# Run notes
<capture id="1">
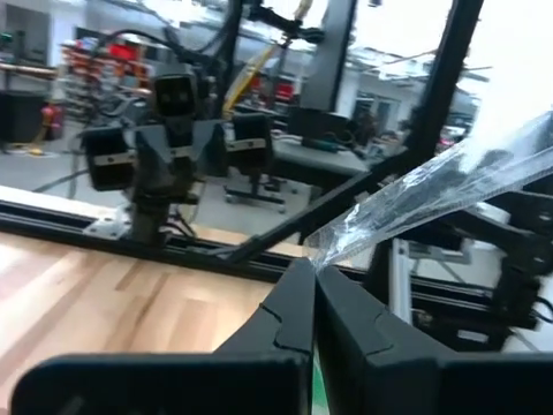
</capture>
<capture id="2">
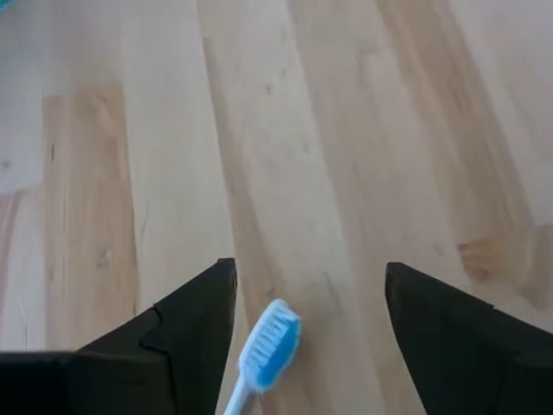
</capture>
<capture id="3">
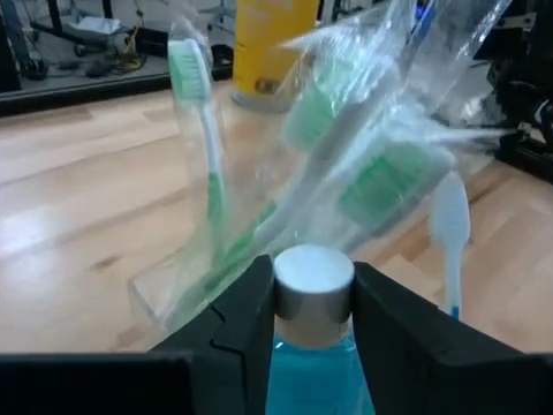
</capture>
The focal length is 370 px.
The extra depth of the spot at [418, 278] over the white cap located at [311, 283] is 0.208 m.
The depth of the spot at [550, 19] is 0.298 m.
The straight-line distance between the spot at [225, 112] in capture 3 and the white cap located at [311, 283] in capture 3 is 0.444 m.
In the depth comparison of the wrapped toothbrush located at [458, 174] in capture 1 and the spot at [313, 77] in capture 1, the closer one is the wrapped toothbrush located at [458, 174] in capture 1.
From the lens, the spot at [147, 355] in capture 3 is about 0.036 m away.
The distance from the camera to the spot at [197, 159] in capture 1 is 0.343 m.
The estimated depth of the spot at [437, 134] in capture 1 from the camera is 0.504 m.
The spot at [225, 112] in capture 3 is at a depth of 0.506 m.
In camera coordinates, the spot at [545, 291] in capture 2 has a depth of 0.147 m.
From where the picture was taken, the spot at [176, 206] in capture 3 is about 0.336 m away.
